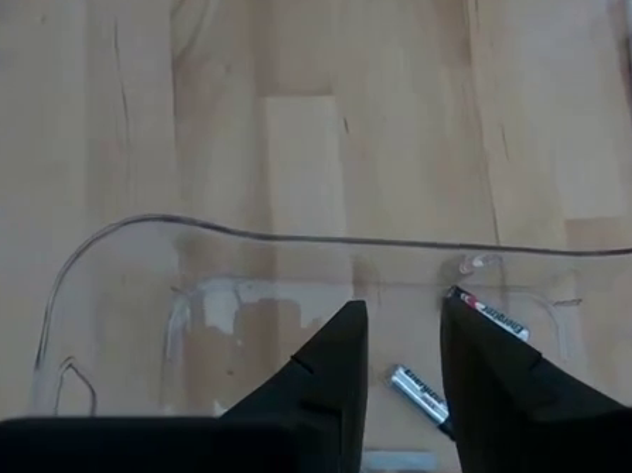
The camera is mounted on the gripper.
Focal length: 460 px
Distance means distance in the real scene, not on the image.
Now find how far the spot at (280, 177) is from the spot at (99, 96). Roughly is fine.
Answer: 11 cm
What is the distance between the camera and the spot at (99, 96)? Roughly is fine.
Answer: 26 cm
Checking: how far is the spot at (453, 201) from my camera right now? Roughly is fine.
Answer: 27 cm
